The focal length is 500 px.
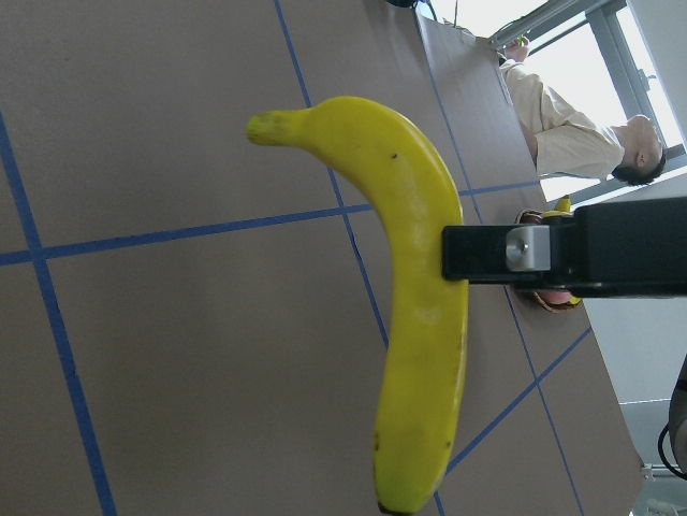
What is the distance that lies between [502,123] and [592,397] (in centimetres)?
68.5

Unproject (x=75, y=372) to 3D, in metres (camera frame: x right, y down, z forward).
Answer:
(-0.220, 0.092, 0.409)

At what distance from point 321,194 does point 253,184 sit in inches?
4.45

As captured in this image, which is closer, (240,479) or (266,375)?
(240,479)

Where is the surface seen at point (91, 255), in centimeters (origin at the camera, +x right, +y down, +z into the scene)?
(-22.4, -0.4, 44.4)

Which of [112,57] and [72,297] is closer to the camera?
[72,297]

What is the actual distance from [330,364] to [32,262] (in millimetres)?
337

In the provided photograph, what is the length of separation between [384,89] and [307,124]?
69.6 centimetres

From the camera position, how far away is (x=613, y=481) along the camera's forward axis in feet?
3.670

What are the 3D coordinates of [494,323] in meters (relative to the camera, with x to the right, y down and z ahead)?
(0.280, 0.117, 0.925)

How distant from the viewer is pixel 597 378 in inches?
47.73

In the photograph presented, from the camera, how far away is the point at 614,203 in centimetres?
16.4

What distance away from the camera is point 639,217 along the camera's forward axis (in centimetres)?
16.1

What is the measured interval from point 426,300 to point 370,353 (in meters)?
0.484

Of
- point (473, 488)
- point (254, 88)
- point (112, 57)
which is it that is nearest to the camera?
point (112, 57)

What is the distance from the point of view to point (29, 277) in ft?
1.326

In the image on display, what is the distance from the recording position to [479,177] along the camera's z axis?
1047mm

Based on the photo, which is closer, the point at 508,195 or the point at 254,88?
the point at 254,88

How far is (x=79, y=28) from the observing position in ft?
1.618

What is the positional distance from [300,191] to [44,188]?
30.2 cm

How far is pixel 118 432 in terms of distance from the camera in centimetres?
42.0

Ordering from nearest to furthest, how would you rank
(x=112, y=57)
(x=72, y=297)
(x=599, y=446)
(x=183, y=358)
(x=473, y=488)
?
(x=72, y=297) < (x=183, y=358) < (x=112, y=57) < (x=473, y=488) < (x=599, y=446)

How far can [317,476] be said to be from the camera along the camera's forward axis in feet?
1.807
